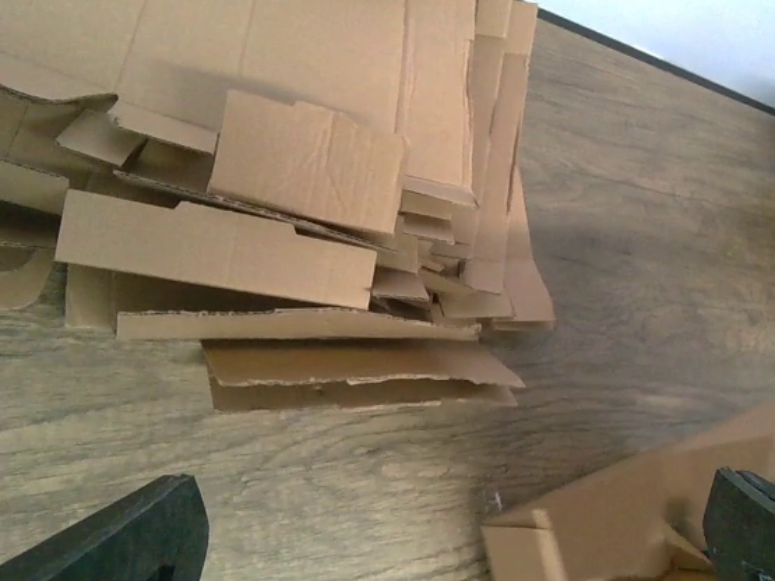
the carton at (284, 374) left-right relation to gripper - left
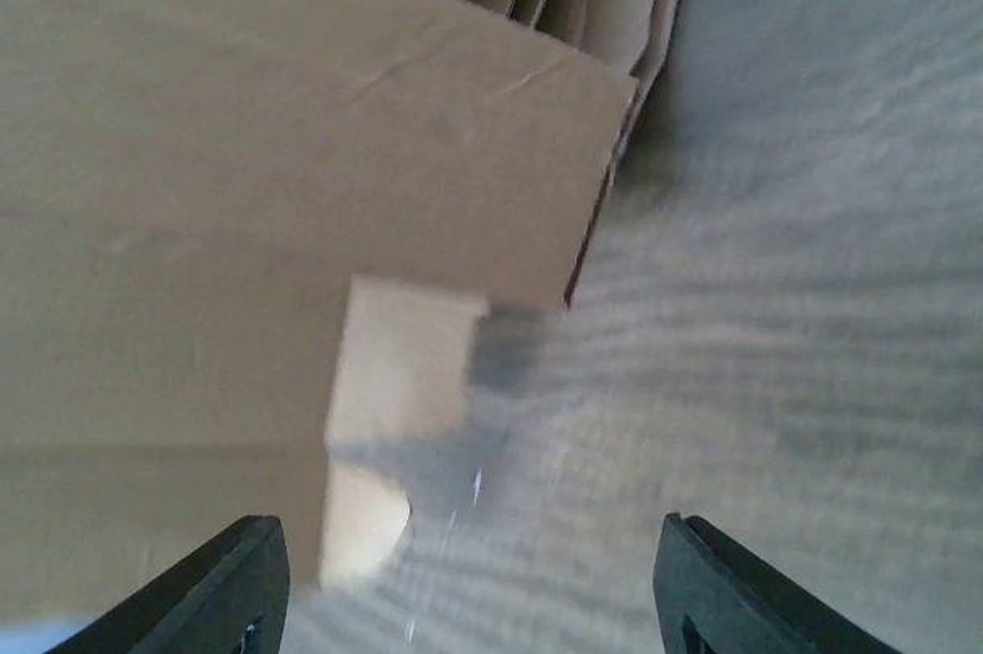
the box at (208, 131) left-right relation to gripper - left
